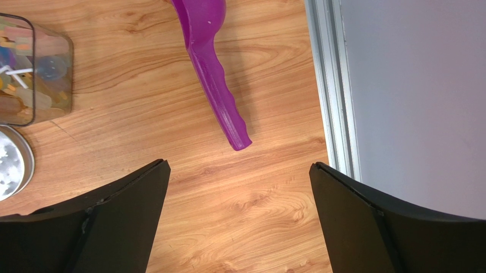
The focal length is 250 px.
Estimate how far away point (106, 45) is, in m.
0.235
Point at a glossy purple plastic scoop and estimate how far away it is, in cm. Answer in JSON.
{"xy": [201, 13], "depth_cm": 21.5}
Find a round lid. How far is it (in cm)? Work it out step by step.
Pixel: (16, 152)
Edge pixels: (17, 132), (17, 192)
Apparent size = 192 − 132 = 60 px
Physical size ≈ 6.0 cm
Distance = focal length × physical size / apparent size = 250 × 6.0 / 60 = 25.0 cm
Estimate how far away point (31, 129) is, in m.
0.239
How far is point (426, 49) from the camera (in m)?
0.212
